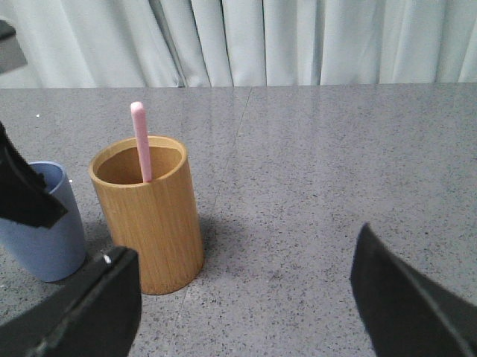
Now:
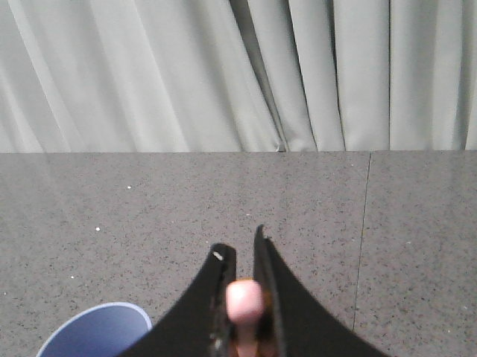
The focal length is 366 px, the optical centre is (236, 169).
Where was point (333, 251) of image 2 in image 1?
[212, 150]
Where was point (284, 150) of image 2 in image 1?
[183, 86]
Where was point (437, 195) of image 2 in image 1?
[292, 114]
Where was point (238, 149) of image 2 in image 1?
[142, 85]
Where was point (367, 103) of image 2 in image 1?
[248, 44]
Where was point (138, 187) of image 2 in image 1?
[47, 115]
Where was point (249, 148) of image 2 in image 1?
[152, 84]
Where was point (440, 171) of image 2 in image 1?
[299, 99]
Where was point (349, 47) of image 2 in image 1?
out of view
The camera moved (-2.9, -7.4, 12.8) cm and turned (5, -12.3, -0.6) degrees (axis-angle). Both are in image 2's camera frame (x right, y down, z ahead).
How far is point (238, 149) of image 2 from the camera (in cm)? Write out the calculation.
Match in image 1: (142, 85)
Lens distortion: small
With the camera's turn undone = (142, 85) rotated by (-5, 12.3, 0.6) degrees = (224, 120)
Parallax in y = 120 - 149 = -29 px
Pixels from centre = 120 - 169 = -49 px
Depth = (focal length * move down - pixels from centre * move ahead) / parallax = (366 * (-7.4) - (-49) * 12.8) / (-29) = (-2708.4 - (-627.2)) / (-29) = -2081.2 / (-29) = 71.8 cm
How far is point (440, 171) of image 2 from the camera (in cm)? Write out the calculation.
Match in image 1: (299, 99)
Lens distortion: small
With the camera's turn undone = (299, 99) rotated by (-5, 12.3, 0.6) degrees = (384, 130)
Parallax in x = 384 - 440 = -56 px
Pixels from centre = 384 - 236 = 148 px
Depth = (focal length * move right - pixels from centre * move ahead) / parallax = (366 * (-2.9) - 148 * 12.8) / (-56) = (-1061.4 - 1894.4) / (-56) = -2955.8 / (-56) = 52.8 cm
